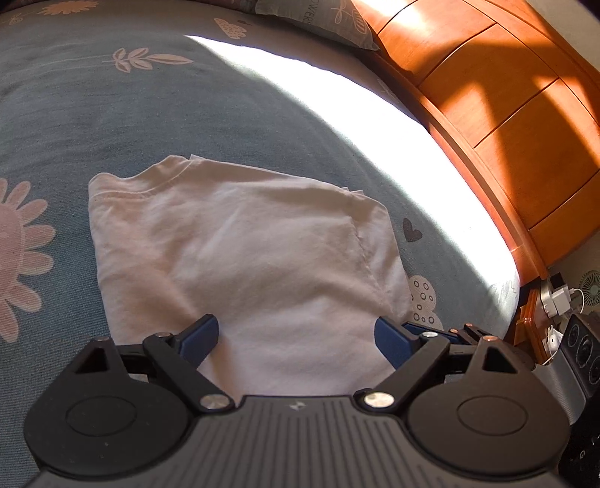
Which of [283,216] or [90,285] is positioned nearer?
[90,285]

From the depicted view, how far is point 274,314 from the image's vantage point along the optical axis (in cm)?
17.5

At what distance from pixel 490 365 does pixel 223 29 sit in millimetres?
622

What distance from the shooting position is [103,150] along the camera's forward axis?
0.172 m

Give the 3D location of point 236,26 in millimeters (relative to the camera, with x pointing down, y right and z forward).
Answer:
(-492, -131, 439)

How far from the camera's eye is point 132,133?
0.193 metres

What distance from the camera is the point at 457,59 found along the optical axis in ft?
1.784

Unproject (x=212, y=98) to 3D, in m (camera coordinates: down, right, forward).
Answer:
(-0.176, -0.096, 0.267)

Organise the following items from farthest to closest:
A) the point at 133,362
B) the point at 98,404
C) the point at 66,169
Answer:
the point at 66,169, the point at 133,362, the point at 98,404

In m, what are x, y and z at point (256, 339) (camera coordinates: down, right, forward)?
(0.051, -0.025, 0.161)

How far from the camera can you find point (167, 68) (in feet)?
0.854

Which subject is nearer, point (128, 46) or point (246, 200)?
point (246, 200)

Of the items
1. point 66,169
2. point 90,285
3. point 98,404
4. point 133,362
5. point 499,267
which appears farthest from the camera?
point 499,267

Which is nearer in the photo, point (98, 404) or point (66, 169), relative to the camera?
point (98, 404)

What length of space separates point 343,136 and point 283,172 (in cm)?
16.0

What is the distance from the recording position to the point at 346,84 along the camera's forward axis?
19.96 inches

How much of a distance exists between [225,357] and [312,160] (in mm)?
225

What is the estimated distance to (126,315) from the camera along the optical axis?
12.4 centimetres

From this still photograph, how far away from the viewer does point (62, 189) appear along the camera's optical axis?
5.42 inches

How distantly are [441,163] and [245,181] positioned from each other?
1.663 ft

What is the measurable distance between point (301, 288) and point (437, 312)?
0.575ft

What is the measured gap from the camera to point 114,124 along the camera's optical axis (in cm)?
18.7

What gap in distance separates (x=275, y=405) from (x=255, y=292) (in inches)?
4.64
